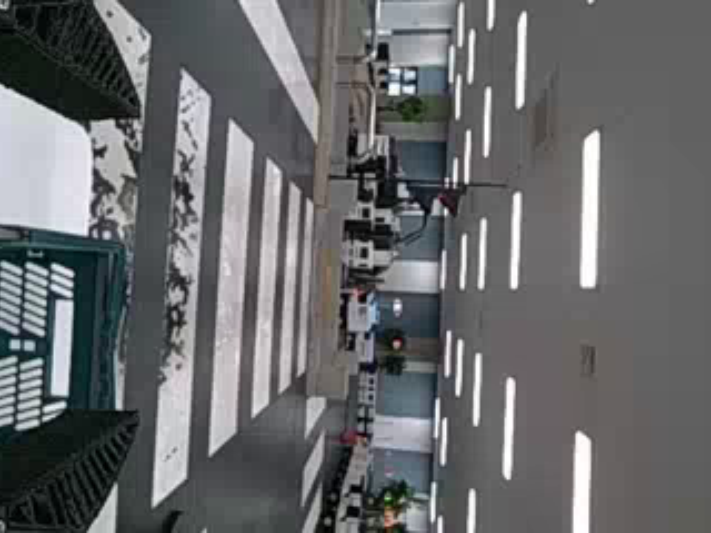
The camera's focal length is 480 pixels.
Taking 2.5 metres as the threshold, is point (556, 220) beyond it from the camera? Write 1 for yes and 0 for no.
1
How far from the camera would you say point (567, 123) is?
4.78 metres
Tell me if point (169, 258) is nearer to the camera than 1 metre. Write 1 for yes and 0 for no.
0
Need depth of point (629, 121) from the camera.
3.49 metres
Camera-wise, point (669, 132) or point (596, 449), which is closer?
point (669, 132)
